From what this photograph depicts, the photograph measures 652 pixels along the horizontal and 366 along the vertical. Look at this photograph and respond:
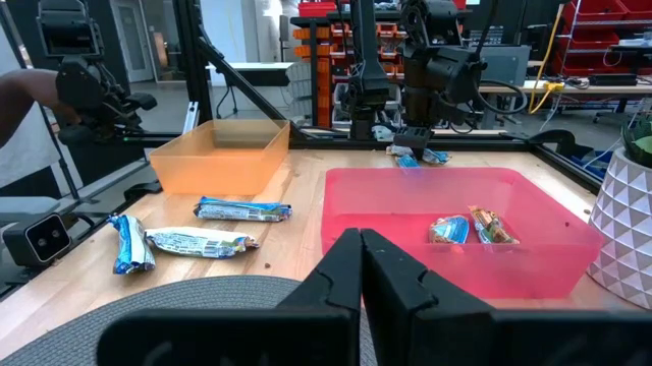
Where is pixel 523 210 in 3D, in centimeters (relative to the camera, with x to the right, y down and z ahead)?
(24.1, 3.3, 40.4)

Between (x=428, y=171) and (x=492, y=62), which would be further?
(x=492, y=62)

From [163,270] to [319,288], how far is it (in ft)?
1.14

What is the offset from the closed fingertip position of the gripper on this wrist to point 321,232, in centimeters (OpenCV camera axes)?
(-1.7, 2.7, 20.3)

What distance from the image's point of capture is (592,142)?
120.83 inches

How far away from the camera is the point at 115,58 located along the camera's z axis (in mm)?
2690

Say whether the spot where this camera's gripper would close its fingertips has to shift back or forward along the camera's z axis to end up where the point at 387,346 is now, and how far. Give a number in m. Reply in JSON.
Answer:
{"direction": "back", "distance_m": 0.034}

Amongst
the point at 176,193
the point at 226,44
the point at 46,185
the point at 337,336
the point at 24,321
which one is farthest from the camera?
the point at 226,44

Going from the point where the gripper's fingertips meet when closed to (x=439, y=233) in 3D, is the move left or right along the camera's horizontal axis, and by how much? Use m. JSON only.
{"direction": "right", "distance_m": 0.114}

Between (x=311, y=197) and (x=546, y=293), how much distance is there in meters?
0.33

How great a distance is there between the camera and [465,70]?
1.531 feet

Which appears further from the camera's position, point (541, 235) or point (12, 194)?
point (12, 194)

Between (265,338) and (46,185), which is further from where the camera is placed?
(46,185)

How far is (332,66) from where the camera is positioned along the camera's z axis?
97.88 inches

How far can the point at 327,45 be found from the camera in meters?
2.41

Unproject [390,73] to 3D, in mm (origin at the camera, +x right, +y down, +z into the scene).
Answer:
(419, -746, 2211)

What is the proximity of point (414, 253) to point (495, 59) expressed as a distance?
221.5 centimetres

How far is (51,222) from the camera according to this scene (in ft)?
1.21

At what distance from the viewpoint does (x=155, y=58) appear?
449.8cm

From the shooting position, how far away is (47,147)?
7.108 feet

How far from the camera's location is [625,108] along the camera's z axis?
3621 millimetres

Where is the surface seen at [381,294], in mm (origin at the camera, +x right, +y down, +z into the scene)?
(12, 26, 77)

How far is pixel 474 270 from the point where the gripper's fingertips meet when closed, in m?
0.23

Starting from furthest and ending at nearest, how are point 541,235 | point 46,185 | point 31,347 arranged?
point 46,185, point 541,235, point 31,347

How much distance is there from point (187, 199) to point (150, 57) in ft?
16.01

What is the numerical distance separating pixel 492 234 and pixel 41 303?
1.539 feet

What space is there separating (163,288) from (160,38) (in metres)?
5.08
